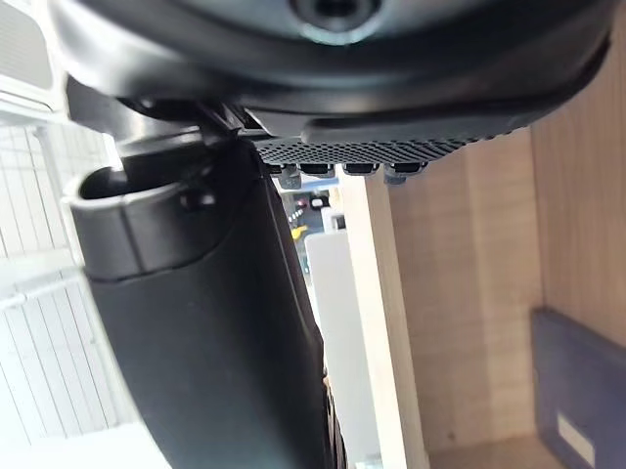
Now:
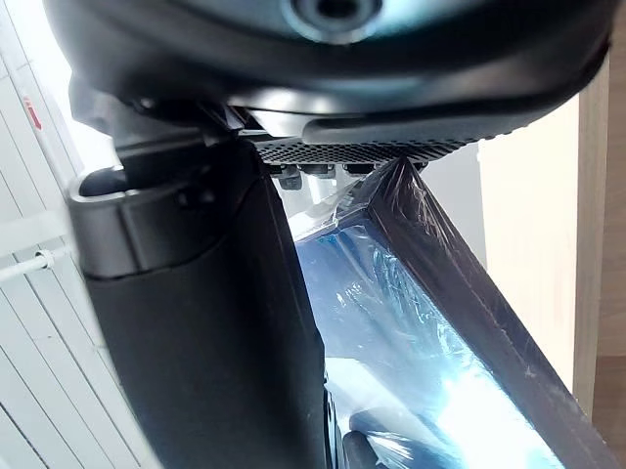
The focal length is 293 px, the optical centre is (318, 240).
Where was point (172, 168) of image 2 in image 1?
on the gripper
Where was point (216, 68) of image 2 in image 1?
on the gripper
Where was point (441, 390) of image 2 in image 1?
out of view
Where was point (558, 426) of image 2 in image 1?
out of view
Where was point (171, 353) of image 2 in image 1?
on the gripper
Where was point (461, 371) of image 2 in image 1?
out of view
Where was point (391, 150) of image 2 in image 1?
on the gripper
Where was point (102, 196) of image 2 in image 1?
on the gripper
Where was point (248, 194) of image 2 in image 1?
on the gripper
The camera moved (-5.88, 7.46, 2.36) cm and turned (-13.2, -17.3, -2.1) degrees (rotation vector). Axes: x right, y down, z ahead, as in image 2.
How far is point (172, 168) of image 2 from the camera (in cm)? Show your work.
Same point in image 1: it moves with the camera, so can't triangulate
Estimated depth ≈ 5.0 cm
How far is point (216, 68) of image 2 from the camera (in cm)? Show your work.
Same point in image 1: it moves with the camera, so can't triangulate
Estimated depth ≈ 4.5 cm
